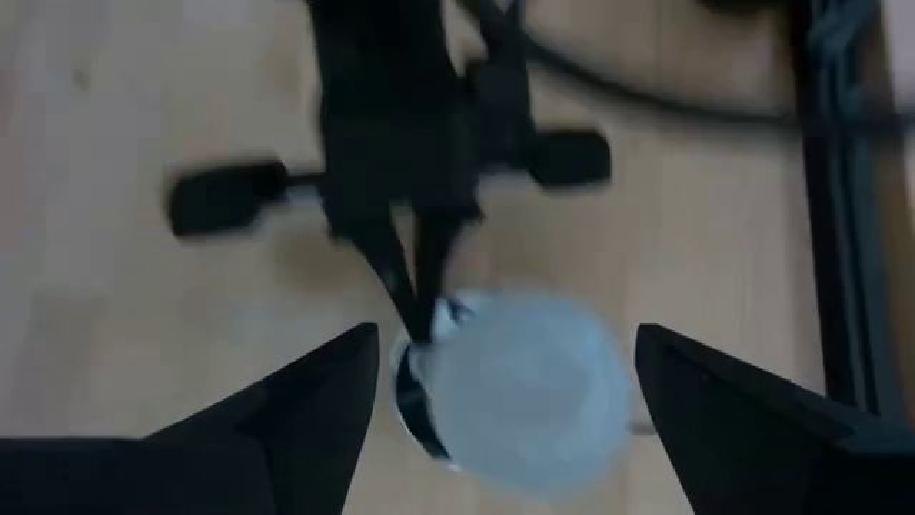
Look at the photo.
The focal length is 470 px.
Prompt: How far must I translate sideways so my jaws align with the bulb at pixel (522, 394) (inches)? Leave out the unit. Use signs: + is left.
Response: -0.3

Prompt: Tell me the distance from the camera to the bulb at pixel (522, 394). (Unit: inches) Leave out the unit.
Response: 5.8

